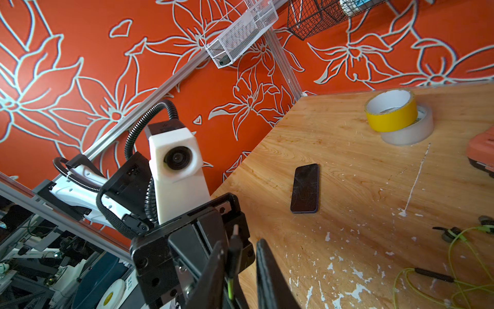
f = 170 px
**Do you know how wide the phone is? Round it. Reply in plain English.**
Just about 7 cm.

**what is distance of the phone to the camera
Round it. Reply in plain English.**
48 cm, roughly.

